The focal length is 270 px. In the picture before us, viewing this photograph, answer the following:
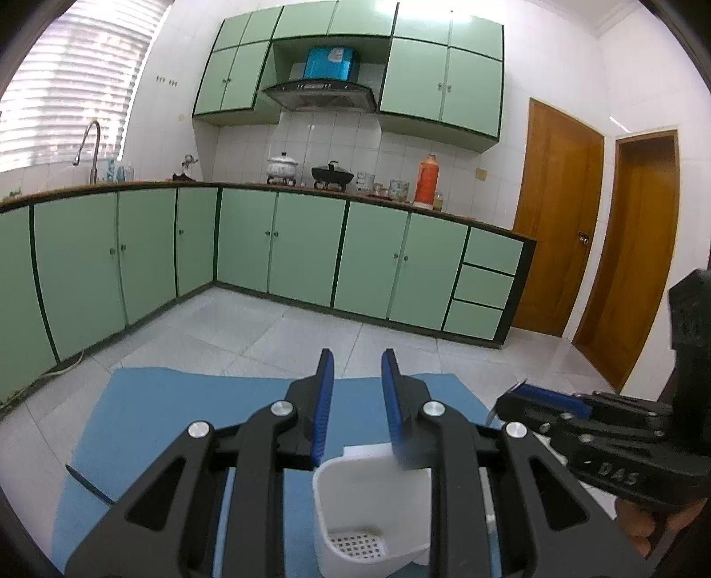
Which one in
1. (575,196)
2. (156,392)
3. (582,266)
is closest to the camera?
(156,392)

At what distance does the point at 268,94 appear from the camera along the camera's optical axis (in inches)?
58.82

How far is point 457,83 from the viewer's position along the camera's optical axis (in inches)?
49.55

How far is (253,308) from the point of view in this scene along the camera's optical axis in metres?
1.674

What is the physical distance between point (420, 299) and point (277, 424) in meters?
1.617

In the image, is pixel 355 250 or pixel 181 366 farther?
pixel 355 250

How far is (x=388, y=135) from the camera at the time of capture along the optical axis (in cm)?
184.2

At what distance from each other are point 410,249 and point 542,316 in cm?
153.1

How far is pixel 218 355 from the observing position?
1143 mm

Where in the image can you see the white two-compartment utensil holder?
(368, 511)

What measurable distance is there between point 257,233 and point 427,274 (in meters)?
1.117

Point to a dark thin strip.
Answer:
(87,484)

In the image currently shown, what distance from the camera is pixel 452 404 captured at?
0.376 meters

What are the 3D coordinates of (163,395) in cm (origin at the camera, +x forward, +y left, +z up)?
(27.1, 25.1, -13.3)

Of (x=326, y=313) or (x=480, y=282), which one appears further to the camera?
(x=326, y=313)

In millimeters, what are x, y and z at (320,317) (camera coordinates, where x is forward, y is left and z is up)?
(1717, 236, -154)

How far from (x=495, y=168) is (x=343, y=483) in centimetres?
223.5

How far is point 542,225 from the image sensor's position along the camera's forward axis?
1.832 meters

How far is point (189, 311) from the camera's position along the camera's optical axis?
144.7 centimetres
